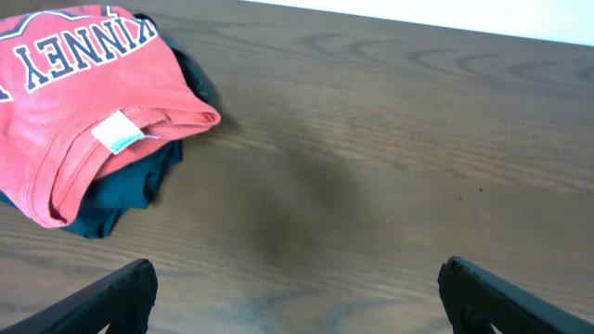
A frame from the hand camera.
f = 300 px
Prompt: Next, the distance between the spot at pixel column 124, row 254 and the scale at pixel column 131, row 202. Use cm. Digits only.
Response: no scale in this image

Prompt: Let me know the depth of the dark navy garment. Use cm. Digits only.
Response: 34.6

